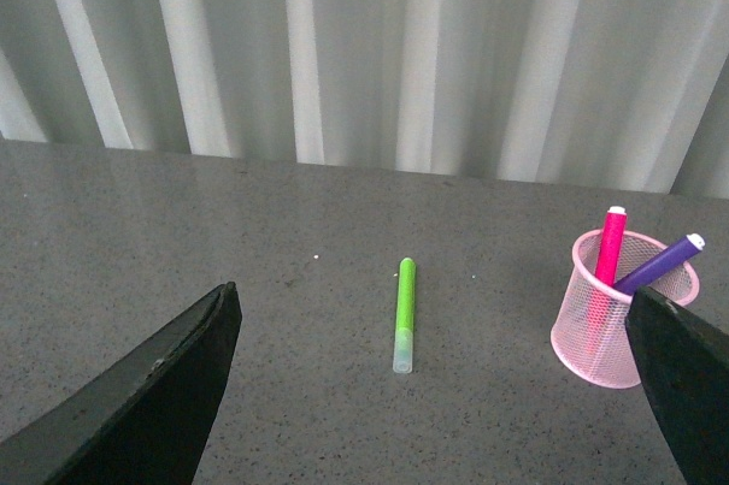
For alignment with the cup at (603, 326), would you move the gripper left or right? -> I'm going with right.
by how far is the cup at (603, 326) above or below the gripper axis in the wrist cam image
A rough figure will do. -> Shift 191 mm down to line up.
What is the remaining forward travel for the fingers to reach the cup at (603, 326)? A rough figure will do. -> 187 mm from the fingertips.
